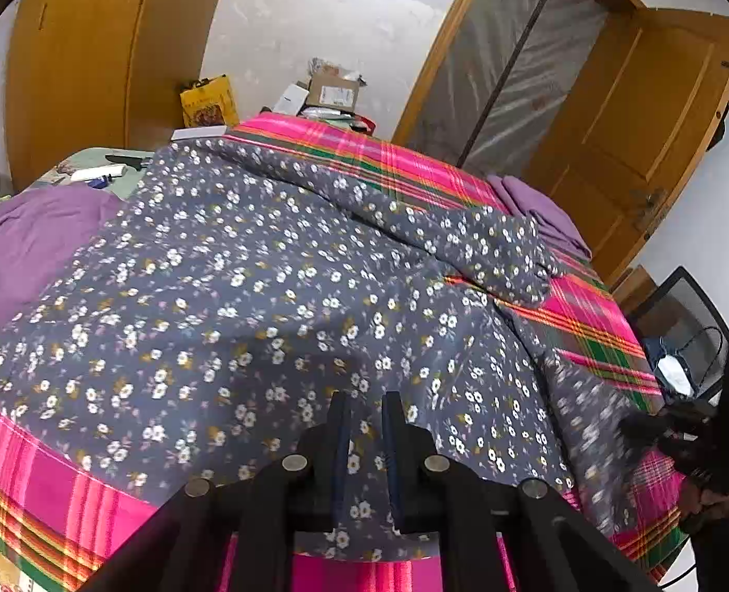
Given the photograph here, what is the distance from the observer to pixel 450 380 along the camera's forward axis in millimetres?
186

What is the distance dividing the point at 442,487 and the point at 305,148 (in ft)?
1.58

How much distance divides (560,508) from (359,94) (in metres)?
1.44

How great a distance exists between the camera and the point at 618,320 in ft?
1.40

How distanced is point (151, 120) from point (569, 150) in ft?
5.92

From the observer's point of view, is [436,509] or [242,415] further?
[242,415]

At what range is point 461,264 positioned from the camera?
30.0 cm

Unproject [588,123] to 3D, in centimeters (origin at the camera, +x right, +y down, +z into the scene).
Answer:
(104.1, -83.2, 105.7)

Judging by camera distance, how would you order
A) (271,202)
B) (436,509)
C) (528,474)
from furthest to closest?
(271,202), (528,474), (436,509)

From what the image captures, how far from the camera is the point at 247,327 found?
191 mm

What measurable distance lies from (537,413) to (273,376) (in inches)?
8.05

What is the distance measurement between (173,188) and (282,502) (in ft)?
0.97

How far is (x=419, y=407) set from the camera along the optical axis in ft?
0.56

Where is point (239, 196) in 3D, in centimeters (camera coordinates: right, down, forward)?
(-11.9, -9.7, 27.9)

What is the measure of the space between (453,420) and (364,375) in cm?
6.7

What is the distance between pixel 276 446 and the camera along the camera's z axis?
147mm

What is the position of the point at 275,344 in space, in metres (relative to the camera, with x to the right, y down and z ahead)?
(-0.055, 0.030, 0.191)

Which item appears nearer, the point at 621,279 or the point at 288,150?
the point at 288,150

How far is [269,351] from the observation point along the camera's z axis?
0.19 metres

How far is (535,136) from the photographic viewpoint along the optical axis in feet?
4.80

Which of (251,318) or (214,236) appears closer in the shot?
(251,318)

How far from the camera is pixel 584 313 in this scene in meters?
0.39

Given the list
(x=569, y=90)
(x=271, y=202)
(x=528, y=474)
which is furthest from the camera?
(x=569, y=90)
